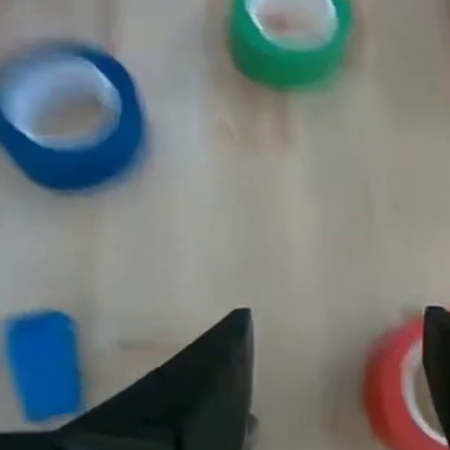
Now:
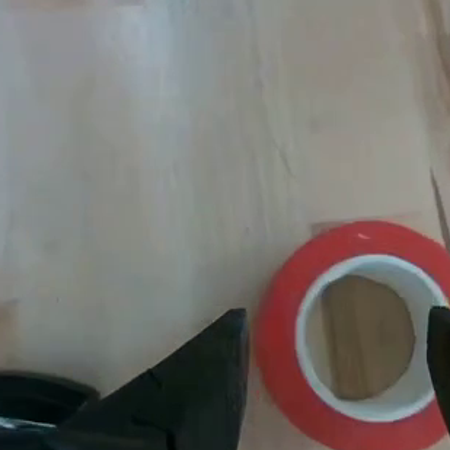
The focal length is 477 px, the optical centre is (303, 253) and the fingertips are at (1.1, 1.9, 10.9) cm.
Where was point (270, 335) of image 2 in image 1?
[381, 385]
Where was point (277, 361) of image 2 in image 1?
[389, 405]
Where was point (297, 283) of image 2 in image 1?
[403, 347]
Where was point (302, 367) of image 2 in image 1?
[408, 409]
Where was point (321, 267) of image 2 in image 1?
[413, 337]
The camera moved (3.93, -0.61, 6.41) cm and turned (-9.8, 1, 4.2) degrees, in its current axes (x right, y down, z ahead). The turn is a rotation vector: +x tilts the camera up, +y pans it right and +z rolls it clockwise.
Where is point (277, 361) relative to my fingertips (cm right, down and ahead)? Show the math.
Match in image 1: (389, 405)
Lens distortion: small
Corrected for the turn = (389, 405) rotated by (9.8, -1, -4.2) degrees = (385, 313)
Shift in x = 385 − 277 = 108 px
Pixels from centre = 385 − 303 = 82 px
Depth = (focal length × move right − pixels from centre × move ahead) ÷ shift = (477 × 3.93 − 82 × 6.41) ÷ 108 = (1874.61 − 525.62) ÷ 108 = 1348.99 ÷ 108 = 12.5 cm
Right of the camera = (x − centre x) × depth ÷ focal length = (277 − 303) × 12.5 ÷ 477 = -0.7 cm
Down from the camera = (y − centre y) × depth ÷ focal length = (361 − 253) × 12.5 ÷ 477 = 2.8 cm
From the fingertips = (right, down, depth) − fingertips = (-0.7, 2.8, 12.5) − (1.1, 1.9, 10.9) = (-1.8, 0.9, 1.6) cm
Between the fingers? maybe
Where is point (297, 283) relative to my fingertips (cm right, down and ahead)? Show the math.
Match in image 1: (403, 347)
Lens distortion: small
Corrected for the turn = (403, 347) rotated by (9.8, -1, -4.2) degrees = (396, 257)
Shift in x = 396 − 297 = 99 px
Pixels from centre = 396 − 303 = 93 px
Depth = (focal length × move right − pixels from centre × move ahead) ÷ shift = (477 × 3.93 − 93 × 6.41) ÷ 99 = (1874.61 − 596.13) ÷ 99 = 1278.48 ÷ 99 = 12.9 cm
Right of the camera = (x − centre x) × depth ÷ focal length = (297 − 303) × 12.9 ÷ 477 = -0.2 cm
Down from the camera = (y − centre y) × depth ÷ focal length = (283 − 253) × 12.9 ÷ 477 = 0.8 cm
From the fingertips = (right, down, depth) − fingertips = (-0.2, 0.8, 12.9) − (1.1, 1.9, 10.9) = (-1.3, -1.1, 2.0) cm
Between the fingers? no
